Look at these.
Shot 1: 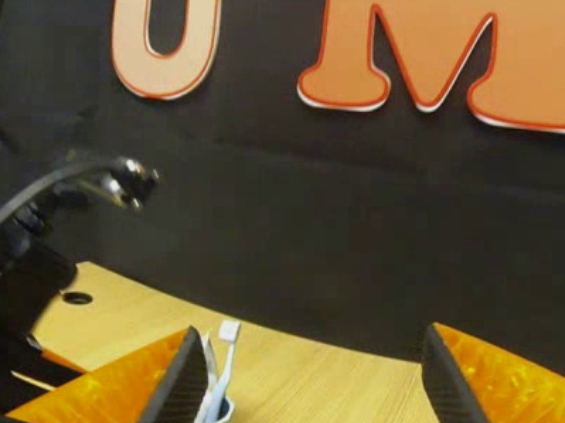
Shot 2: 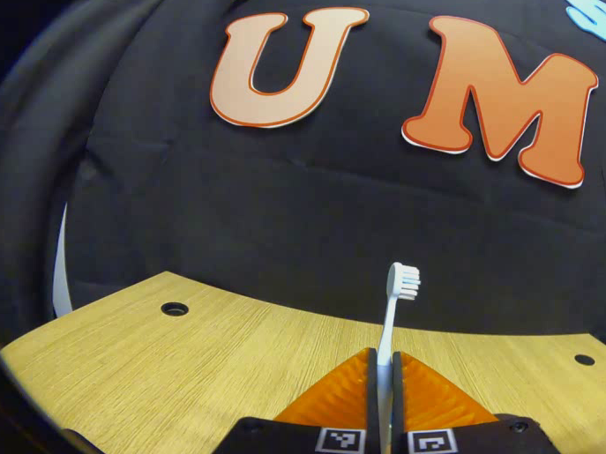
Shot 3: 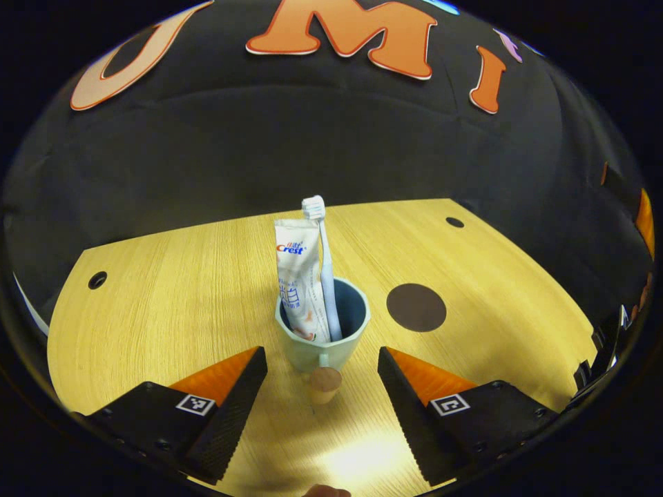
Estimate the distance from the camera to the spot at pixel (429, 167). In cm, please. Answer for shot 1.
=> 49.6 cm.
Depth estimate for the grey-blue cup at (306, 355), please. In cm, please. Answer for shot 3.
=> 17.1 cm.
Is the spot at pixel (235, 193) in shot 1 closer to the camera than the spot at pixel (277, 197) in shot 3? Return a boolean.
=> False
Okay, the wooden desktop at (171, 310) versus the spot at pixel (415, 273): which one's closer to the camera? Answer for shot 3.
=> The wooden desktop at (171, 310).
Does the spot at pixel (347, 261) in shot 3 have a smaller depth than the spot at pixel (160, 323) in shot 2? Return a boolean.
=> True
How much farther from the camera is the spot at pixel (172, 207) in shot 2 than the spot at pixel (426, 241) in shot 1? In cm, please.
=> 9.1 cm.
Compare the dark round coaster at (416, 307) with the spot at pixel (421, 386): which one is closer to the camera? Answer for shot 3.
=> The spot at pixel (421, 386).
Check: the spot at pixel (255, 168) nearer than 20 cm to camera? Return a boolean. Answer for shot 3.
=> False
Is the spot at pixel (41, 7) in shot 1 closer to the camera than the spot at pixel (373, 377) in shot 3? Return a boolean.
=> False
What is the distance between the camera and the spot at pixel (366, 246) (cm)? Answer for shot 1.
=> 57.1 cm.
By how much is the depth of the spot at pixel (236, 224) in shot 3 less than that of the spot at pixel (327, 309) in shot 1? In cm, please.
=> 15.6 cm.
